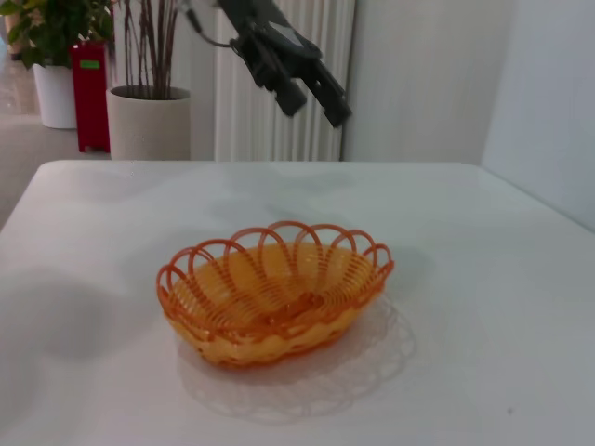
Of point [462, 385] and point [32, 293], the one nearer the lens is point [462, 385].
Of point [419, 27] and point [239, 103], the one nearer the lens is point [419, 27].
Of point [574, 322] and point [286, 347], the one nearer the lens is point [286, 347].
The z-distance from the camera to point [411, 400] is 33.6 centimeters.
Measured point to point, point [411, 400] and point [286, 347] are 8.0 centimeters apart.
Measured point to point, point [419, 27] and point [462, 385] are 129.1 centimeters apart.
